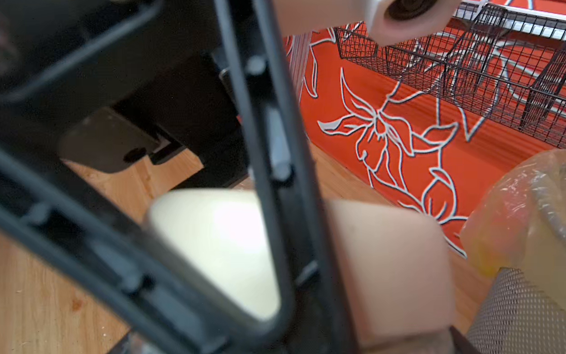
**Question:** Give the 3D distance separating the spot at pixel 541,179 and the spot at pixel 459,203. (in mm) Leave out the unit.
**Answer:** 414

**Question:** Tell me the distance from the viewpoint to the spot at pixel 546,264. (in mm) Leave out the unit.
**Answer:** 188

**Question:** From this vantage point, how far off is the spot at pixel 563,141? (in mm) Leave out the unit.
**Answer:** 448

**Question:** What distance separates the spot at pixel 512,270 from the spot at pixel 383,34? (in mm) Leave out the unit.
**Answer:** 233

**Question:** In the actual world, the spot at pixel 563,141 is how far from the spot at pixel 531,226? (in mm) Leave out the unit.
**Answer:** 360

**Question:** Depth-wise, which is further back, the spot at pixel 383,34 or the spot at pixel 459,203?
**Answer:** spot at pixel 459,203

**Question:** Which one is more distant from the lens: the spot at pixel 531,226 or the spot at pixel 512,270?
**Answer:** spot at pixel 512,270

